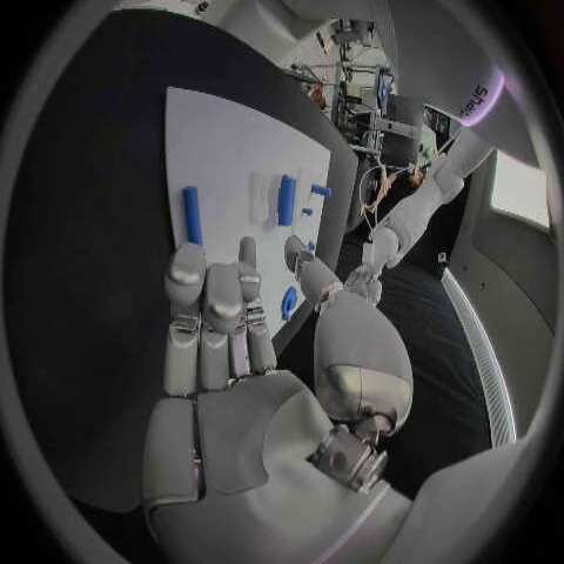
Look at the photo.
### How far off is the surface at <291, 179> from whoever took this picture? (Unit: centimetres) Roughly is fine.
21cm

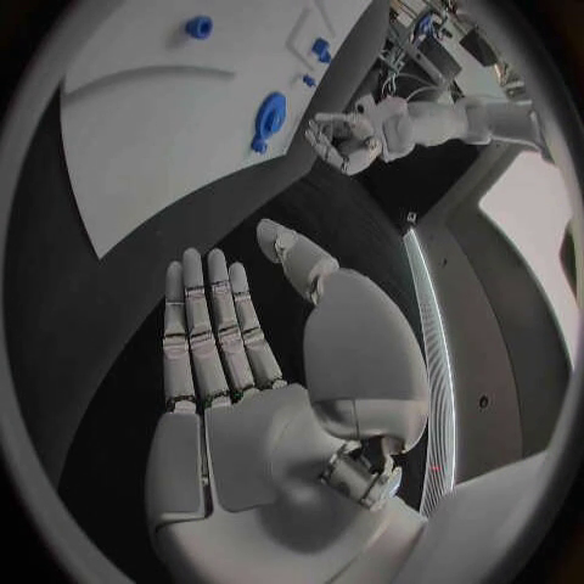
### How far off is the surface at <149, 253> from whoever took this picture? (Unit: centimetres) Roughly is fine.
16cm

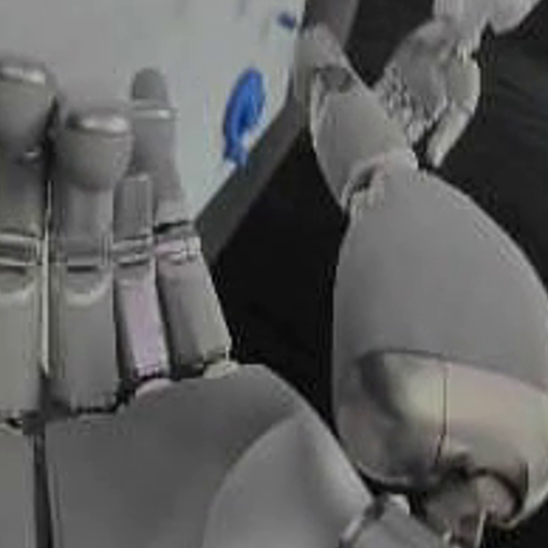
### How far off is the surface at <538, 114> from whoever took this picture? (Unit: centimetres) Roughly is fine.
183cm

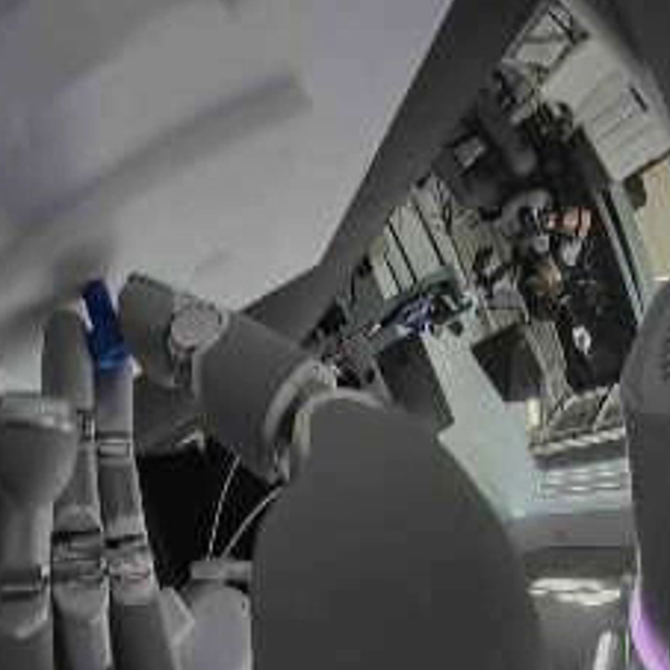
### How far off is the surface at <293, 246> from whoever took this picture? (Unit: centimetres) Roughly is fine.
22cm

